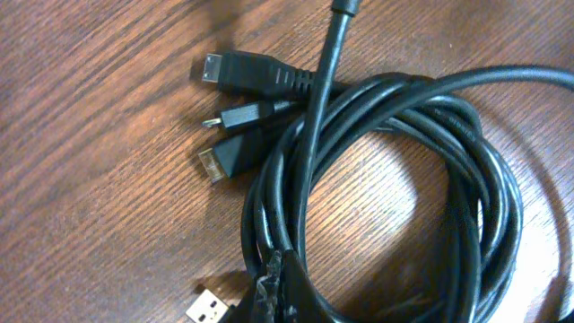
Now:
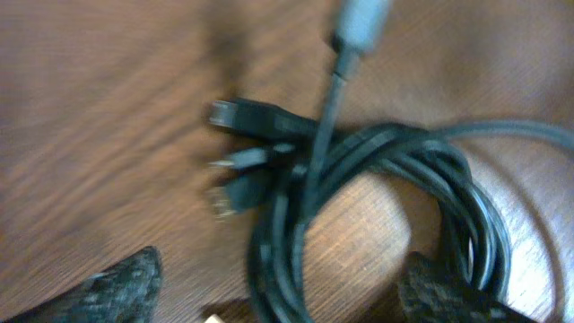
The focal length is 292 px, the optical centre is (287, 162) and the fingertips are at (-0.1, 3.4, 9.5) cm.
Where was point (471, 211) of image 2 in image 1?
[483, 169]
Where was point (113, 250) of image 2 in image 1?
[94, 224]
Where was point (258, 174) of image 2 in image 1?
[253, 135]
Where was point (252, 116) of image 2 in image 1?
[244, 69]
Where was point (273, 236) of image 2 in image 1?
[272, 199]
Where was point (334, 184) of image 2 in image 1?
[336, 141]
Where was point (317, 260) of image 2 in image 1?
[319, 228]
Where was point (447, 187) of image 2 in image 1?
[458, 144]
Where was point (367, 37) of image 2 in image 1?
out of view
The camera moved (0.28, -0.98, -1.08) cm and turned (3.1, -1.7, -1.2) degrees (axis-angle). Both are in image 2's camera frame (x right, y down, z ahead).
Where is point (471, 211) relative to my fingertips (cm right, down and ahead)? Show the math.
Same point in image 1: (483, 169)
Lens distortion: small
Corrected for the turn = (483, 169) rotated by (-3.1, 1.7, 1.2) degrees = (496, 189)
Parallax in x = 496 - 471 = 25 px
Pixels from centre = 496 - 287 = 209 px
Depth = (focal length * move right - pixels from centre * move ahead) / parallax = (292 * 0.28 - 209 * (-1.08)) / 25 = (81.76 - (-225.72)) / 25 = 307.48 / 25 = 12.3 cm
Right of the camera = (x - centre x) * depth / focal length = (471 - 287) * 12.3 / 292 = 7.8 cm
Down from the camera = (y - centre y) * depth / focal length = (211 - 162) * 12.3 / 292 = 2.1 cm
Offset = (right, down, depth) - fingertips = (7.8, 2.1, 12.3) - (-0.1, 3.4, 9.5) = (7.9, -1.3, 2.8) cm
Between the fingers? no
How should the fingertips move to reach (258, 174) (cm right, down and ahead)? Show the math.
Same point in image 1: (253, 135)
Lens distortion: small
Corrected for the turn = (253, 135) rotated by (-3.1, 1.7, 1.2) degrees = (262, 150)
Parallax in y = 150 - 174 = -24 px
Pixels from centre = 150 - 162 = -12 px
Depth = (focal length * move down - pixels from centre * move ahead) / parallax = (292 * (-0.98) - (-12) * (-1.08)) / (-24) = (-286.16 - 12.96) / (-24) = -299.12 / (-24) = 12.5 cm
Right of the camera = (x - centre x) * depth / focal length = (258 - 287) * 12.5 / 292 = -1.2 cm
Down from the camera = (y - centre y) * depth / focal length = (174 - 162) * 12.5 / 292 = 0.5 cm
Offset = (right, down, depth) - fingertips = (-1.2, 0.5, 12.5) - (-0.1, 3.4, 9.5) = (-1.1, -2.9, 3.0) cm
Between the fingers? no
